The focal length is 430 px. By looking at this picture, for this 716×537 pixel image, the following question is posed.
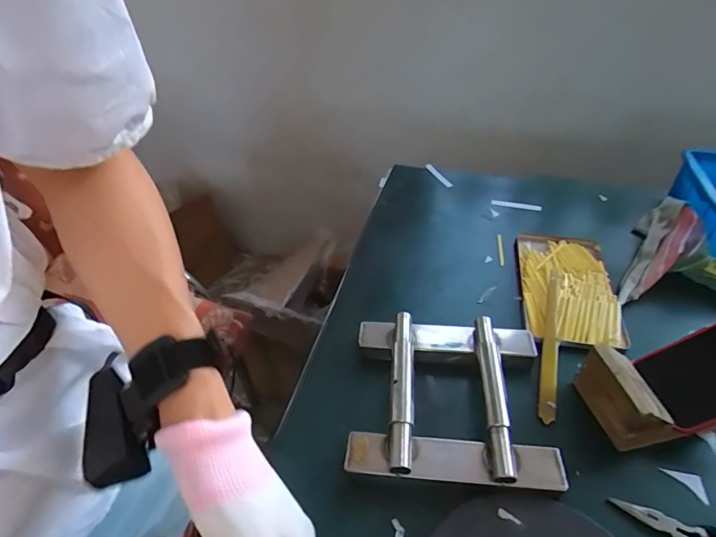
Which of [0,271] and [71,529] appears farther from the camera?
[71,529]

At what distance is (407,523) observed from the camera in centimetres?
38.1

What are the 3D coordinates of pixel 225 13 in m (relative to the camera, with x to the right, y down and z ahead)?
(-0.479, -0.924, 1.563)

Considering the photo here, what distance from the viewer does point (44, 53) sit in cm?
19.9

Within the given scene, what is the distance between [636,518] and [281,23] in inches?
62.33

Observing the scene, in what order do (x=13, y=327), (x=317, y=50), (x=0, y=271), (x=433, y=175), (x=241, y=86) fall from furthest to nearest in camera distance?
(x=241, y=86) → (x=317, y=50) → (x=433, y=175) → (x=13, y=327) → (x=0, y=271)

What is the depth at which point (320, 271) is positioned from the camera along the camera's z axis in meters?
1.24

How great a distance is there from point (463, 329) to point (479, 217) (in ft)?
0.89

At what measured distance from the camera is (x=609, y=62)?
64.5 centimetres

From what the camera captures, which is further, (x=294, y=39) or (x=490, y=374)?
(x=294, y=39)

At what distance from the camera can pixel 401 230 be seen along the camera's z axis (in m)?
0.71

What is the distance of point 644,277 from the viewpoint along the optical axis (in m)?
0.57

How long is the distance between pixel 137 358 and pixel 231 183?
158.0 centimetres

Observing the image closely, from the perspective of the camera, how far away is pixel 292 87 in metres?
1.54

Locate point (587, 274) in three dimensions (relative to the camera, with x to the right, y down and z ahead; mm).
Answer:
(313, 8, 589)

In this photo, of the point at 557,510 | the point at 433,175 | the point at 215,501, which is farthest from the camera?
the point at 433,175

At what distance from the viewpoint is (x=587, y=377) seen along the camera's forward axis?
1.485 feet

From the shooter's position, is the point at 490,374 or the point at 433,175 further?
the point at 433,175

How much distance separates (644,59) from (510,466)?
561mm

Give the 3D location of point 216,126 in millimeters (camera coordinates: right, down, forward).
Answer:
(-562, -563, 1710)

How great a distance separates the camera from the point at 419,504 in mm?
390

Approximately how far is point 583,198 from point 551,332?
350 millimetres
